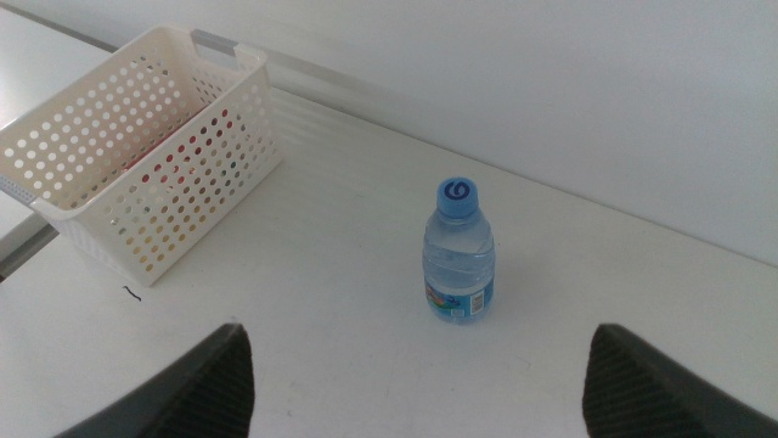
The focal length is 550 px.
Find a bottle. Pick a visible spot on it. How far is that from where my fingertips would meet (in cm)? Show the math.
Where the fingertips would meet: pixel (419, 364), depth ≈ 11.9 cm
Bottle: pixel (457, 232), depth ≈ 43.2 cm
Ahead = object depth - fingertip depth = 43.2 - 11.9 = 31.3 cm
Right of the fingertips ≈ 4.7 cm
Down from the fingertips ≈ -2.0 cm
Distance = √(ahead² + right² + down²) = √(31.3² + 4.7² + (-2.0)²) = 31.7 cm
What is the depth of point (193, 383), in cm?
8.9
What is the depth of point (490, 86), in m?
0.588
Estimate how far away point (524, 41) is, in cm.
52.6
